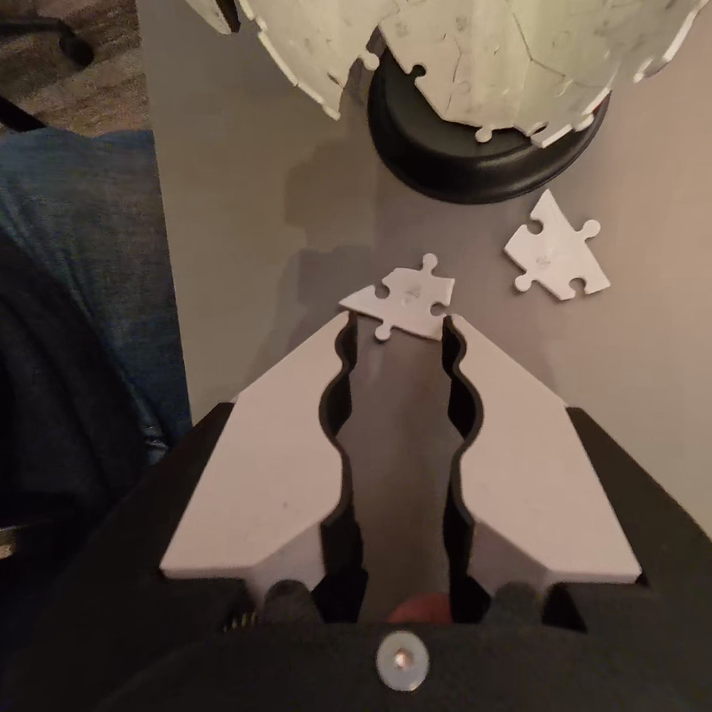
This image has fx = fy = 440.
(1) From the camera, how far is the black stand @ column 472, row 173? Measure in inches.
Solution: 6.0
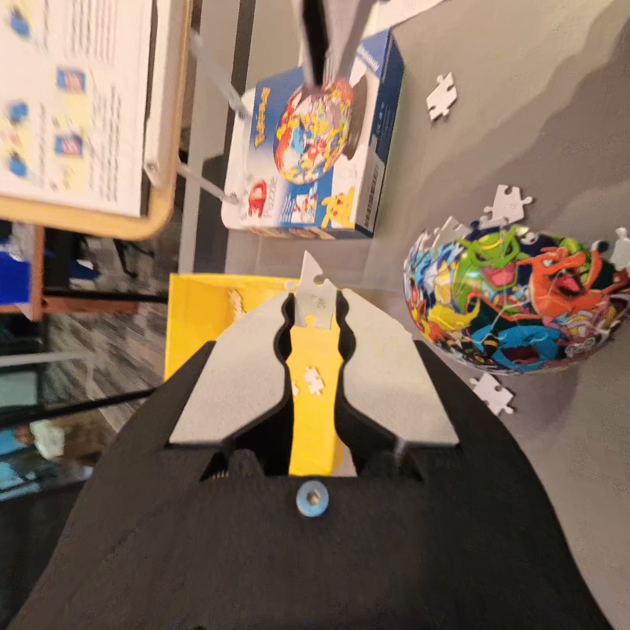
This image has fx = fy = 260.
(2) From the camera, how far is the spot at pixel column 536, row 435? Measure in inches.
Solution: 8.9
